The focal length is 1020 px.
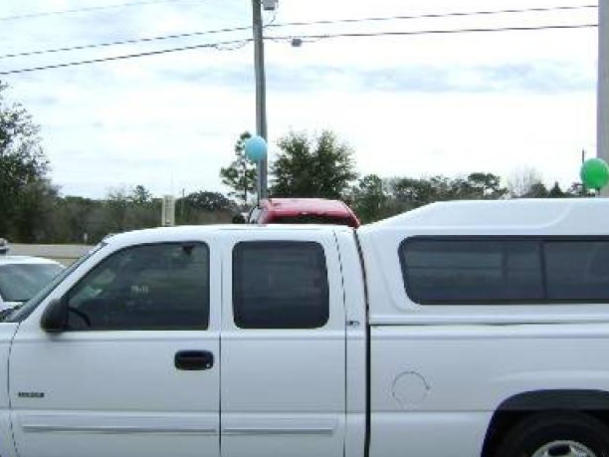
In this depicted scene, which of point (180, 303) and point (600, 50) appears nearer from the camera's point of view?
point (180, 303)

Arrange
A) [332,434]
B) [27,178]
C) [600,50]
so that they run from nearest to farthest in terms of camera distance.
1. [332,434]
2. [600,50]
3. [27,178]

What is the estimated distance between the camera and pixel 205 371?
18.8 feet

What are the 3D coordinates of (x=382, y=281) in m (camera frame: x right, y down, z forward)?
(0.44, 0.30, 5.86)

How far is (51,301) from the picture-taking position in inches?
230

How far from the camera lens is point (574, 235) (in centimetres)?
599

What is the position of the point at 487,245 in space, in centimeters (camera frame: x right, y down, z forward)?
(106, 10, 598)

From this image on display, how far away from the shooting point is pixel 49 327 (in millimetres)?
5781

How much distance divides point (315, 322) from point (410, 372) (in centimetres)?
59

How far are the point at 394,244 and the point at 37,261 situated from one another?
7648 mm

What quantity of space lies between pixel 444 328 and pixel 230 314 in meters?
1.21

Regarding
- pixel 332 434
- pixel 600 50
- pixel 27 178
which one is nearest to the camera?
pixel 332 434

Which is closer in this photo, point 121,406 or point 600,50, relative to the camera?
point 121,406

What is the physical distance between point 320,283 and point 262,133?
19.8m

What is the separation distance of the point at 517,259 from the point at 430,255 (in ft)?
1.65

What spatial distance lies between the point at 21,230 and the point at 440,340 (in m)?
19.7

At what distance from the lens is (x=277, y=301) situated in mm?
5847

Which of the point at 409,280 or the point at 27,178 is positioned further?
the point at 27,178

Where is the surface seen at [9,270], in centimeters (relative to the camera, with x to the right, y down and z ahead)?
(-351, 50, 1205)

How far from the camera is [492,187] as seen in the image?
5232cm

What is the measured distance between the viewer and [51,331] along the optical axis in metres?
5.80

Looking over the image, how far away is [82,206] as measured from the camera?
7244 cm

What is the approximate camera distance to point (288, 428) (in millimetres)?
5689
